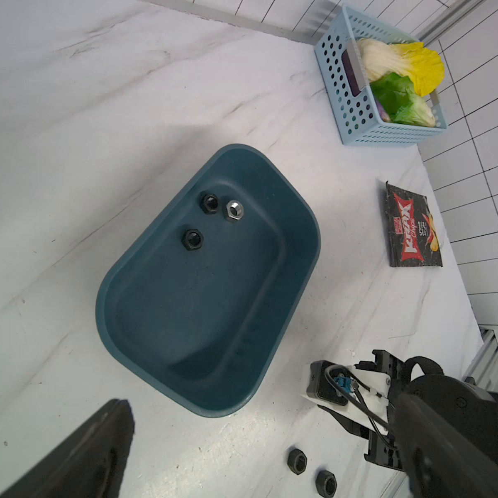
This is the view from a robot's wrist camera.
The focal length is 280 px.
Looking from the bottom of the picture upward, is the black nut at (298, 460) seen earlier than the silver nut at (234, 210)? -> yes
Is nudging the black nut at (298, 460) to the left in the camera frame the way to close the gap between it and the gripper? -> yes
